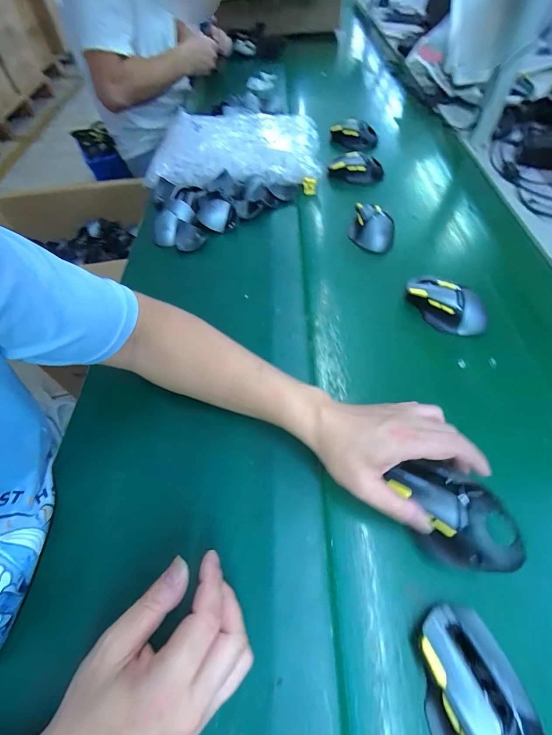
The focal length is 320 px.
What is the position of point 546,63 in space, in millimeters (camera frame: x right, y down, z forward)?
(634, -713, 761)

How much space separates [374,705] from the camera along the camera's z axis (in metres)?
0.25

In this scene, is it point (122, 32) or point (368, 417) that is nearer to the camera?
point (368, 417)

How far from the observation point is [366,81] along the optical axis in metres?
1.05

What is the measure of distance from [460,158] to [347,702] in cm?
92.6

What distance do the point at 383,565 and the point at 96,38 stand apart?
1285mm

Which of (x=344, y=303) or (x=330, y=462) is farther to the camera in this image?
(x=344, y=303)

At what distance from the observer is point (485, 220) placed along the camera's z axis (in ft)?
1.98

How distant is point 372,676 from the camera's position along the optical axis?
0.858ft

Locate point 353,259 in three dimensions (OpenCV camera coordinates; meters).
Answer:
(0.132, -0.184, 0.553)

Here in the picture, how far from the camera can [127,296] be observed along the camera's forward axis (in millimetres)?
334

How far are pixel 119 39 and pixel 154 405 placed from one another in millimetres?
1048

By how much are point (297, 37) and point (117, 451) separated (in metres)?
1.75

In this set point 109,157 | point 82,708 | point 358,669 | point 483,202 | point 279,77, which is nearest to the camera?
point 82,708

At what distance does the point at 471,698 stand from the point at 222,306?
474 millimetres

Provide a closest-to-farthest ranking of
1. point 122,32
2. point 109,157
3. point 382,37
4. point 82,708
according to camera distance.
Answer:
point 82,708
point 122,32
point 382,37
point 109,157

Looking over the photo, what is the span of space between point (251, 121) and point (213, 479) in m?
0.79

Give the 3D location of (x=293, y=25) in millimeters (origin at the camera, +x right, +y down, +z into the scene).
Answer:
(70, -1356, 1284)

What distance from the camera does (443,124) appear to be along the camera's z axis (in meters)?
0.80

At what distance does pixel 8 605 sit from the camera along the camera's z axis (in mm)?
265

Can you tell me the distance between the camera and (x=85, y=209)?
3.302 feet

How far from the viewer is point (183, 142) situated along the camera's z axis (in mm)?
692

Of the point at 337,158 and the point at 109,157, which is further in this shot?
the point at 109,157
